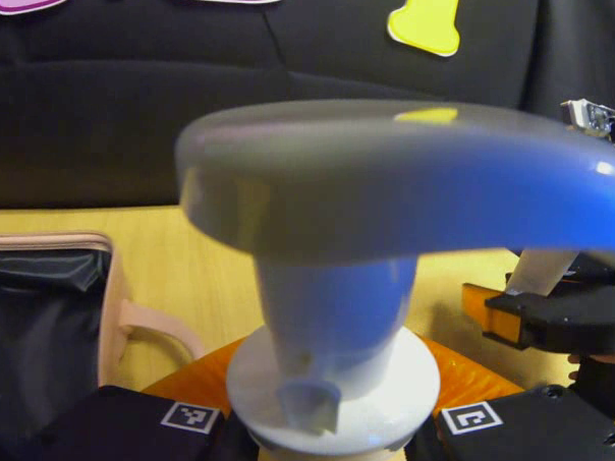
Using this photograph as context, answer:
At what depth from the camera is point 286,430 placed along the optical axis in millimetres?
77

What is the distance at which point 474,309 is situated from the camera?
0.305m

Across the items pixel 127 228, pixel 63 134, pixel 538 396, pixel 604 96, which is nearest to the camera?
pixel 538 396

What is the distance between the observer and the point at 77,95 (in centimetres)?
29.2

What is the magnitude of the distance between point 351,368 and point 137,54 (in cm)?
39.3

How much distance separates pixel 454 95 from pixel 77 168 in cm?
62.7

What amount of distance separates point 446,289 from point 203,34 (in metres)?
0.464

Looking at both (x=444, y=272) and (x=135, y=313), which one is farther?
(x=444, y=272)

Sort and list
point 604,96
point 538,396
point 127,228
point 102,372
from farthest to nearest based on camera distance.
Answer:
point 604,96 → point 127,228 → point 102,372 → point 538,396

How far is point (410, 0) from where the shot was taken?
1.157 ft

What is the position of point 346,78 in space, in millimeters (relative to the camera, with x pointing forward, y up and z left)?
(411, 237, -51)

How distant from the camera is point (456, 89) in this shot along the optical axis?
492 millimetres

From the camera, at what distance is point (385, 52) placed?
0.400m

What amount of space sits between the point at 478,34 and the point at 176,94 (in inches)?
20.47

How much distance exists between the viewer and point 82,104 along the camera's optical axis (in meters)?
0.304

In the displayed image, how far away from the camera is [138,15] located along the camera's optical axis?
0.825ft

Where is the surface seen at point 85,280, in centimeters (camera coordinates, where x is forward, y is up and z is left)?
(28.2, -6.8, 23.1)

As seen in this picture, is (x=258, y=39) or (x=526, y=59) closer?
(x=258, y=39)

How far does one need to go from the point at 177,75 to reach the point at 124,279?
0.863 ft

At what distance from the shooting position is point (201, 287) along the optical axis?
14.14 inches

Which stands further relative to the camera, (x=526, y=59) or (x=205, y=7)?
(x=526, y=59)

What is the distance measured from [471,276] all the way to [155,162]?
1.549 ft

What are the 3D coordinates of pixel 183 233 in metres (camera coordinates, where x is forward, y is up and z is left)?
(0.440, -0.009, 0.173)
